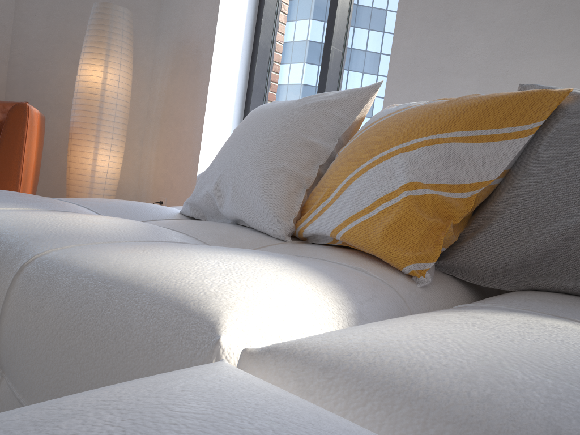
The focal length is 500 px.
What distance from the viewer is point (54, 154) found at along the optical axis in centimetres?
362

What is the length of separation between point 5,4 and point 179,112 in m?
1.44

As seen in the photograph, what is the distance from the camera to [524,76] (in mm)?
2021

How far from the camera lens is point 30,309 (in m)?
0.64

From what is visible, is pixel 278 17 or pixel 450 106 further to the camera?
pixel 278 17

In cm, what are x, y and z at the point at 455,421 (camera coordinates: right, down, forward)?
(11, 13, 33)

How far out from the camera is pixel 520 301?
72 centimetres

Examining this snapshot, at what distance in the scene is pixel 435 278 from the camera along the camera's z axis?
913 mm

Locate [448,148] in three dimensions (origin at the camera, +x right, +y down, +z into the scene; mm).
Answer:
(305, -133, 964)

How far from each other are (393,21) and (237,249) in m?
2.55

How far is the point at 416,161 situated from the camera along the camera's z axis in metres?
0.96

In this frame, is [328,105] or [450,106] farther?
[328,105]

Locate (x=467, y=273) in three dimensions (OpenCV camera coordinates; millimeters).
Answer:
(333, 106, 945)

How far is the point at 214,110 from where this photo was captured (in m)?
3.30

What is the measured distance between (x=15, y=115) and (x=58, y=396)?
227 centimetres

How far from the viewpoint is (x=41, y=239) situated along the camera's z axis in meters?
0.77

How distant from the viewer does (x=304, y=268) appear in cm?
72

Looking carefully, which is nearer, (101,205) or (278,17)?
(101,205)

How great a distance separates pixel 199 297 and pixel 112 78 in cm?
297

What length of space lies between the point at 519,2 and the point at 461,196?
1514 mm

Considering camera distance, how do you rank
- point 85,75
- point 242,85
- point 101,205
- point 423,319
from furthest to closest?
point 242,85, point 85,75, point 101,205, point 423,319

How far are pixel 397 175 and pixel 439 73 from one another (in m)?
1.48

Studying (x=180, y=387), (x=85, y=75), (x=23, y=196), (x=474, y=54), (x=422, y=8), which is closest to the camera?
(x=180, y=387)
